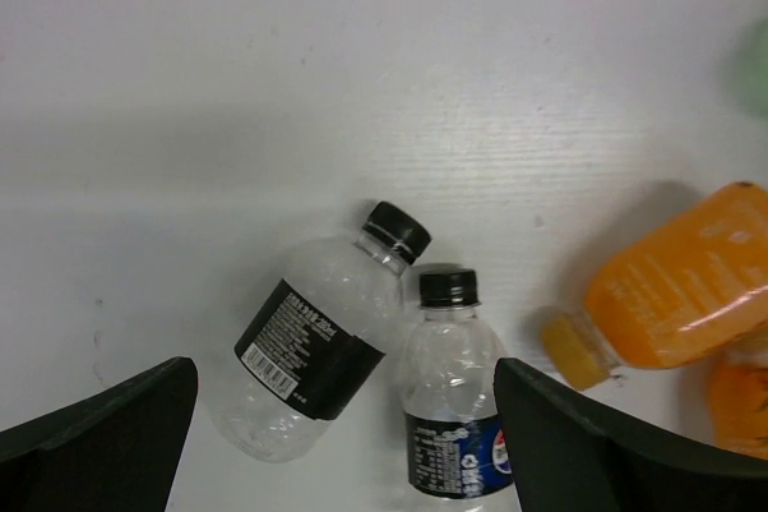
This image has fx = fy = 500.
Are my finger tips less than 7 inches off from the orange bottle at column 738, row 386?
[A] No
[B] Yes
A
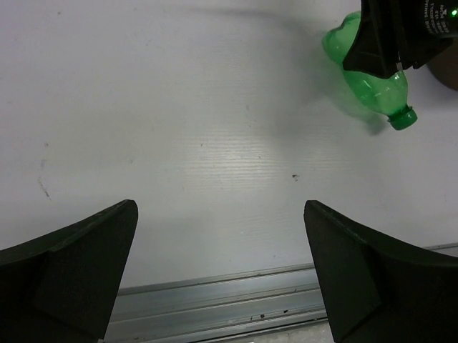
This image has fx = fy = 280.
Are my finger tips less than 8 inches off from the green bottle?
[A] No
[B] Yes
A
